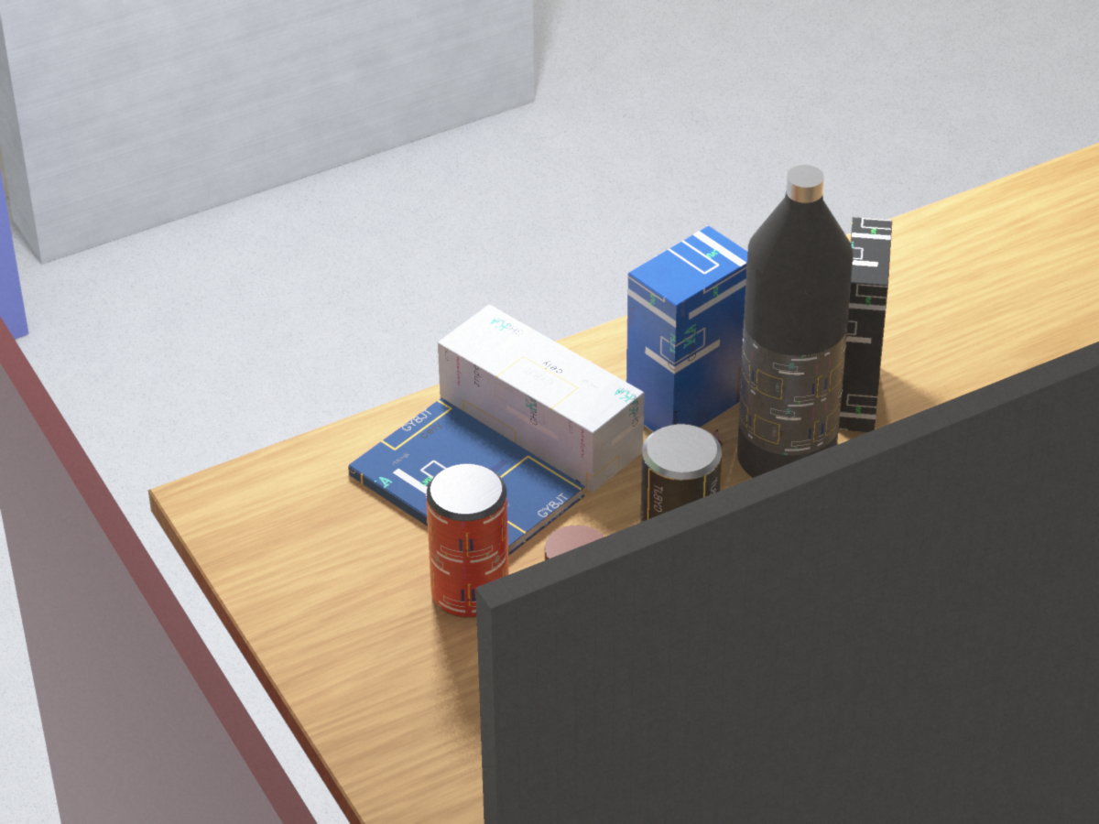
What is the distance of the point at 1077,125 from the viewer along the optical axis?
431.5 cm

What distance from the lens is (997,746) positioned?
2.100 metres

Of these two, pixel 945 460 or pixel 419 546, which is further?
pixel 419 546

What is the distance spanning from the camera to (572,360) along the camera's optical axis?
249.6 cm

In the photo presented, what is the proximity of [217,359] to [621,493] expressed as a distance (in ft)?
5.095

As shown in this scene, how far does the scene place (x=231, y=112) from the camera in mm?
4085

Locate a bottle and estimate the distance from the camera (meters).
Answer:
(794, 329), 2.354 meters

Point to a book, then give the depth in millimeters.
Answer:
(460, 443), 2506 millimeters

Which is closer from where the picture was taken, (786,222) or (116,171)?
(786,222)

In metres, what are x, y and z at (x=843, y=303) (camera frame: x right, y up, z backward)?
(0.245, 0.091, -2.360)

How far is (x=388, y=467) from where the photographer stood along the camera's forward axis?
8.150 ft

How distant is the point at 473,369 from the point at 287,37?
1.660 meters

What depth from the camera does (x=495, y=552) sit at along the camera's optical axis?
7.615ft

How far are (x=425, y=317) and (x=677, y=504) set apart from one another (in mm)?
1693

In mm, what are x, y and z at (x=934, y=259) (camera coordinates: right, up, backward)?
(369, 146, -2710)

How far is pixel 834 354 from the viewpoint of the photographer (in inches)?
94.14

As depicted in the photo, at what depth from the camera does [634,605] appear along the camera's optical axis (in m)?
1.778

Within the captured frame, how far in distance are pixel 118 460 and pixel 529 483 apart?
4.683 ft

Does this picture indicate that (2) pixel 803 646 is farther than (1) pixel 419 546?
No
